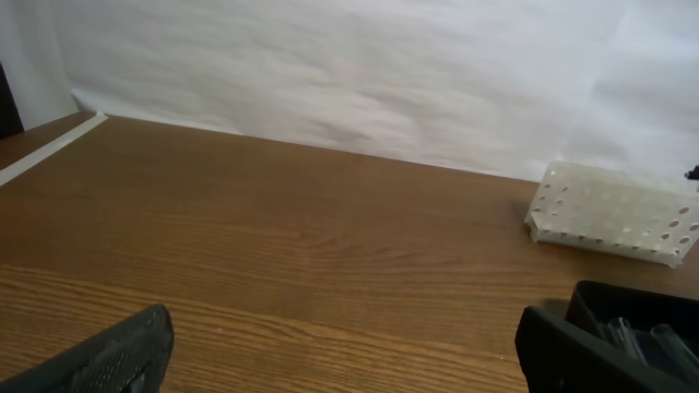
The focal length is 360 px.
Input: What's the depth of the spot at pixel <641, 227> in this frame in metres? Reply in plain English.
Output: The range from the camera to the spot at pixel <641, 227> is 0.433 meters.
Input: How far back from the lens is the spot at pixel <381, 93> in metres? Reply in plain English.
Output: The distance from the camera to the spot at pixel <381, 93> is 0.581 meters.
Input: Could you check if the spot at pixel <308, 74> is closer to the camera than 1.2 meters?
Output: yes
